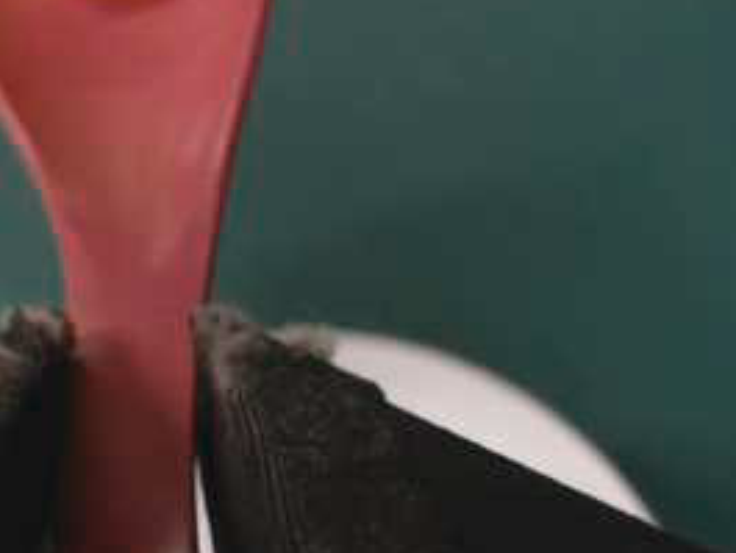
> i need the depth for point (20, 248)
It's roughly 18.0 inches from the lens.
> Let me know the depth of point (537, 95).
Approximately 18.1 inches.
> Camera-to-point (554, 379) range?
Somewhere near 16.9 inches.
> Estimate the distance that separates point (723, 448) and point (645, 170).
About 2.8 inches.
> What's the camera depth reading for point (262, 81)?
Roughly 18.5 inches.
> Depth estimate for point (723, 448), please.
16.5 inches.
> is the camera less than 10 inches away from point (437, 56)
no
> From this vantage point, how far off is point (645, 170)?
Around 17.7 inches.
